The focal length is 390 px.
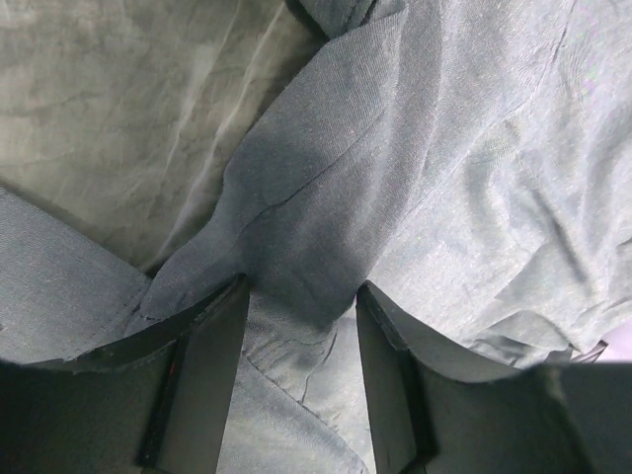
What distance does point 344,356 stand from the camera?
192mm

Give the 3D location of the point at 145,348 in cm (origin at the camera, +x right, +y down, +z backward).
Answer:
(-3.5, 2.2, -7.9)

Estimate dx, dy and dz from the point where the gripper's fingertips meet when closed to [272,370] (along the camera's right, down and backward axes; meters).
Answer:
(-0.014, 0.043, -0.028)

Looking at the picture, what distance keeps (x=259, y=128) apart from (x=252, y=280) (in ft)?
0.18

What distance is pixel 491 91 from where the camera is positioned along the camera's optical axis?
0.474ft

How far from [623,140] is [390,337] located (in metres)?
0.22

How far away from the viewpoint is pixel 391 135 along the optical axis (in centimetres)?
12.8

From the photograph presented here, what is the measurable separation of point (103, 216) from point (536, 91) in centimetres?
17.8

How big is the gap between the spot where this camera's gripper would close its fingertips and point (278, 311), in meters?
0.01

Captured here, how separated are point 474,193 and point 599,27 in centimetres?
8.6

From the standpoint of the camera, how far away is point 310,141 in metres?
0.12

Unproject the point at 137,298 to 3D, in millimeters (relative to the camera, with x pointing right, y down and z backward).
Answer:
(-58, 20, -127)

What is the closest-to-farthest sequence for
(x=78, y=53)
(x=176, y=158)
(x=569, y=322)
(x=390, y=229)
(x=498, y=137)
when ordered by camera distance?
(x=78, y=53), (x=176, y=158), (x=390, y=229), (x=498, y=137), (x=569, y=322)

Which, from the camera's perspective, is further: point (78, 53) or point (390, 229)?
point (390, 229)

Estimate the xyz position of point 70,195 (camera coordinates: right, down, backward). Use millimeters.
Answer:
(-65, -12, -103)

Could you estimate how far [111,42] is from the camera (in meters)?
0.09

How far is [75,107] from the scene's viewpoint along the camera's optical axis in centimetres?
9.3

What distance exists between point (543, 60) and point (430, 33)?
0.234 feet

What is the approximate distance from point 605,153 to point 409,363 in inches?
8.76

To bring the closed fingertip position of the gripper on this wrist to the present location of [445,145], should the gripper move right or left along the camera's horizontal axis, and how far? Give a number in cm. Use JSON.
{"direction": "right", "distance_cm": 5.7}

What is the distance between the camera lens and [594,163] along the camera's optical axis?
221mm

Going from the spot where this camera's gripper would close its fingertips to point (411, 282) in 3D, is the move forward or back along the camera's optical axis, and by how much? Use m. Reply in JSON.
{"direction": "forward", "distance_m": 0.055}

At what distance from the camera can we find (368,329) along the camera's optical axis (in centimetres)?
11.1

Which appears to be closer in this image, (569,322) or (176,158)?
(176,158)

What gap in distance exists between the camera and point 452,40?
0.13 m

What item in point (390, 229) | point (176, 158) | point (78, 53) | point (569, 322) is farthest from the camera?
point (569, 322)

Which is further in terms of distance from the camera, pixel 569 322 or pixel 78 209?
pixel 569 322
